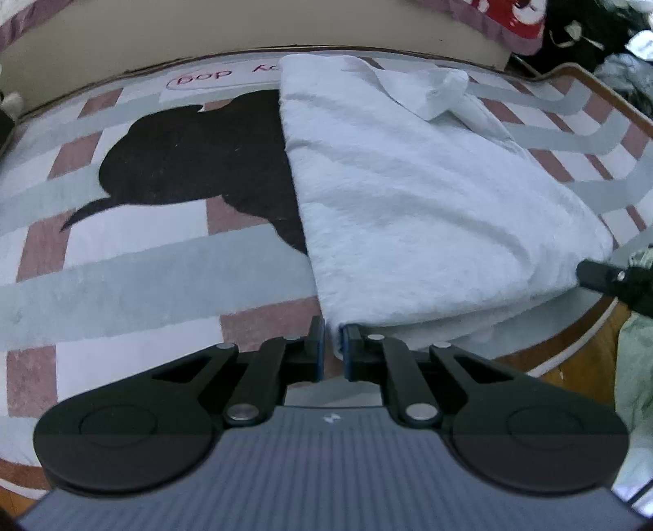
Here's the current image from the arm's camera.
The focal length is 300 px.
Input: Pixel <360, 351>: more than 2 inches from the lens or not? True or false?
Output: true
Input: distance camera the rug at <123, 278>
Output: It's about 7.0 inches away.
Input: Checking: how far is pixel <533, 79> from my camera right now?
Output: About 19.0 inches.
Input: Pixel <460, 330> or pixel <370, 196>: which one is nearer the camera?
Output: Pixel <460, 330> sits closer.
